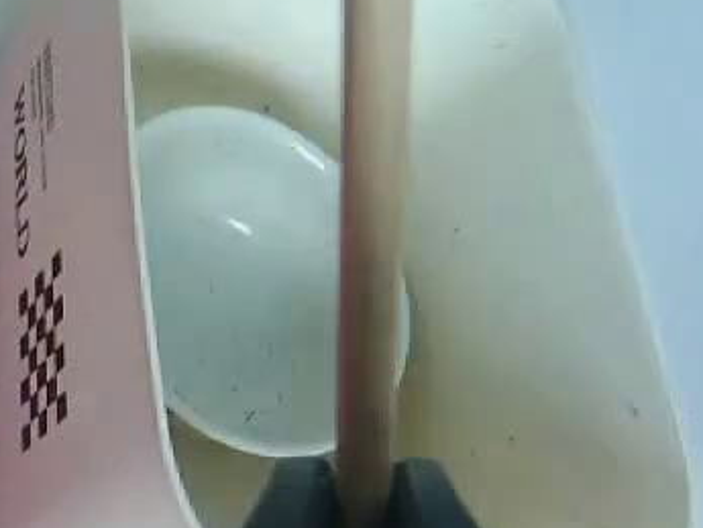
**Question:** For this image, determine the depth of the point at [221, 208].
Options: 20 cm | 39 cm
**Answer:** 39 cm

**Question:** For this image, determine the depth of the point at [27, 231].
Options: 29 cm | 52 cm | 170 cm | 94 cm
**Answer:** 29 cm

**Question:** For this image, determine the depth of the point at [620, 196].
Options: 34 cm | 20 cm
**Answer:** 34 cm

